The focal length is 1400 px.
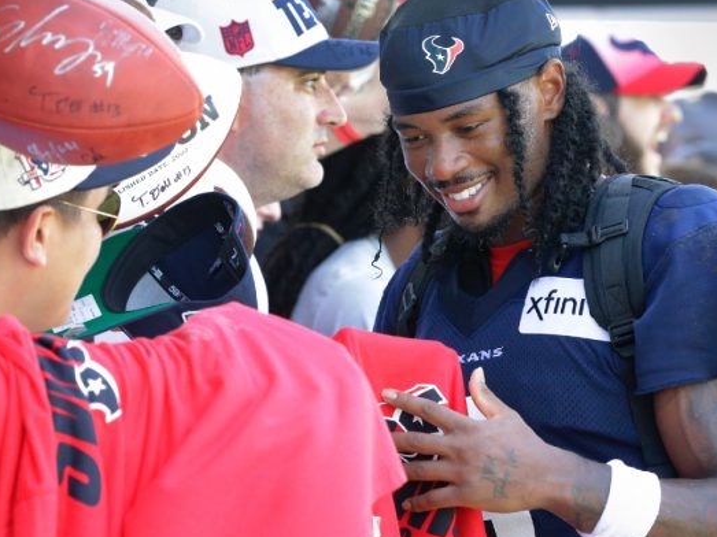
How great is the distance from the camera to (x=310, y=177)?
3.99 metres

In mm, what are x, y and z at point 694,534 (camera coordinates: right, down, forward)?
(573, 455, 2396)

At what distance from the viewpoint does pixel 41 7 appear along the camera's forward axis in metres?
1.95

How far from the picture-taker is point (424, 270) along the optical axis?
3.00 meters

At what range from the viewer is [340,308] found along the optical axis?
4.12 m

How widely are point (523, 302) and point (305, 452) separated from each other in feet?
3.07

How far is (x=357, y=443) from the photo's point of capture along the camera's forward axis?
6.31 ft

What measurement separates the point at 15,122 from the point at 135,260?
2.82ft

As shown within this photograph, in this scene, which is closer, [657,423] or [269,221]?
[657,423]

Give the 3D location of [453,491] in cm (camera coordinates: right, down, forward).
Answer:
(16, 37, 230)

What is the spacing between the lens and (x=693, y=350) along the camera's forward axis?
8.00 feet

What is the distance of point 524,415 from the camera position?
8.64 feet

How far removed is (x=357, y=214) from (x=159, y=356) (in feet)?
8.68

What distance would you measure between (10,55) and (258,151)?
2.01m

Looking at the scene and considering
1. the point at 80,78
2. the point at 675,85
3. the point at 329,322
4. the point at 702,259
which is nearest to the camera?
the point at 80,78

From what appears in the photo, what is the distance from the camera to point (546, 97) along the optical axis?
2837mm

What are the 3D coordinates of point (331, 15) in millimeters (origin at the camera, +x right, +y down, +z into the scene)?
(-87, -799, 4418)

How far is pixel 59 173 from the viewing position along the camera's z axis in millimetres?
2160

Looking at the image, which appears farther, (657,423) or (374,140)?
(374,140)

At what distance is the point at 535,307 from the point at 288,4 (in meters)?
1.56

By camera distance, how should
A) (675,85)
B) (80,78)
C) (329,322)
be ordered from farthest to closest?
(675,85) > (329,322) > (80,78)

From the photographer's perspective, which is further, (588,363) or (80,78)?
(588,363)

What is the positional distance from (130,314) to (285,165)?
1.43 metres
